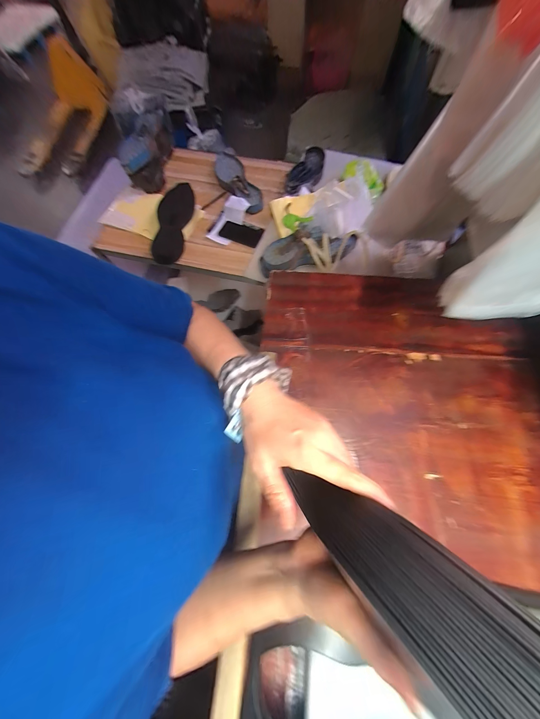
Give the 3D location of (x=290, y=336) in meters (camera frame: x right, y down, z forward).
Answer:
(0.043, -0.048, 0.486)

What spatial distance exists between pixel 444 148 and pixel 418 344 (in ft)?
1.061

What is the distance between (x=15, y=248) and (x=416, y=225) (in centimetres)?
64.7

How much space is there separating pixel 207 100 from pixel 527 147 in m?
2.589

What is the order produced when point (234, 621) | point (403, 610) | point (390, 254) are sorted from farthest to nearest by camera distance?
1. point (390, 254)
2. point (234, 621)
3. point (403, 610)

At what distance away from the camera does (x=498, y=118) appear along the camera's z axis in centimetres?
21.4

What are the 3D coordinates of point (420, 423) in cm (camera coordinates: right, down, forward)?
(27.5, 11.6, 42.0)

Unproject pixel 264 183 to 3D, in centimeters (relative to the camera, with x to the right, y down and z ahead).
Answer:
(-2.2, -74.7, 97.7)

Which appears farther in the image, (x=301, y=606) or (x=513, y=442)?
(x=513, y=442)

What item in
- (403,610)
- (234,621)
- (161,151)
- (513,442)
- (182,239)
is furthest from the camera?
(161,151)

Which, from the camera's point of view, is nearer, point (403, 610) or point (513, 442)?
point (403, 610)

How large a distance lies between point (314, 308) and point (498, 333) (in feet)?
1.217

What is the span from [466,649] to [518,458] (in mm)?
434

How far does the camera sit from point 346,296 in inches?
20.16

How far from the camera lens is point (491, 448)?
1.311 feet

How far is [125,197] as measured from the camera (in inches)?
37.52

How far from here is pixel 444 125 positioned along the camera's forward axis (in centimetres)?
33.9

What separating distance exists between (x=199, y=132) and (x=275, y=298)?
2.034m

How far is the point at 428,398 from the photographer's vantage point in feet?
1.419

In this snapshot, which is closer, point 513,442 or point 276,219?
point 513,442

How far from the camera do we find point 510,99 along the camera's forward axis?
0.674 ft

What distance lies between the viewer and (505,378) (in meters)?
0.439

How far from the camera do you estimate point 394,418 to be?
426 millimetres
